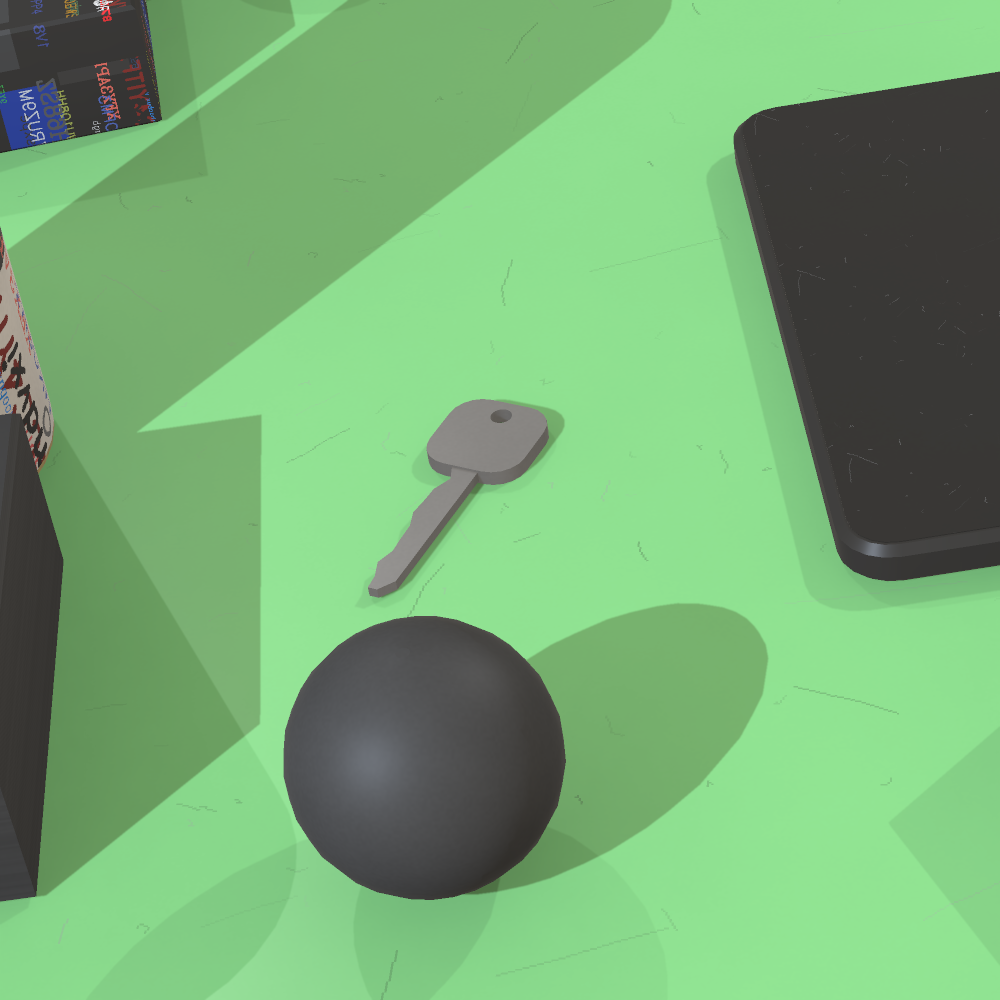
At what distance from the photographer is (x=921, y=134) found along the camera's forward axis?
60.7 centimetres

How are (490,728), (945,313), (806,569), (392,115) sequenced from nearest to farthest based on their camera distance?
1. (490,728)
2. (806,569)
3. (945,313)
4. (392,115)

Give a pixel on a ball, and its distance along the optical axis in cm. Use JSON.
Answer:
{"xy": [424, 757], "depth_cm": 44.8}

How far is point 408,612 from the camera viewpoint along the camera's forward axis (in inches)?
20.85

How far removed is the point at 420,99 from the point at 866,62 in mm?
94

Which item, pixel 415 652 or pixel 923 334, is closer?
pixel 415 652

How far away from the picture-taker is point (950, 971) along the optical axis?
45.1cm

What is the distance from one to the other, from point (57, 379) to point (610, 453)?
0.373ft

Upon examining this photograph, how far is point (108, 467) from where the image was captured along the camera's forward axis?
57.3cm

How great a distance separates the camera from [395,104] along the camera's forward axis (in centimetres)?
65.8

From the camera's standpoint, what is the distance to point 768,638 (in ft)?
1.680

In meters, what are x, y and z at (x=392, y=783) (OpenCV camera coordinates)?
(-0.016, 0.041, 0.449)

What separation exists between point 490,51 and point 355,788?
26.0 centimetres

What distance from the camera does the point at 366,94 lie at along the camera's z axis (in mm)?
663

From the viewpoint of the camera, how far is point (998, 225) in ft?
1.903

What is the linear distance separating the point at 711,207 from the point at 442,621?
17.3cm

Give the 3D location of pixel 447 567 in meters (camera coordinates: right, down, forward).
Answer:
(-0.009, 0.012, 0.537)

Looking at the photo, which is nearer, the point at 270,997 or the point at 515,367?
the point at 270,997
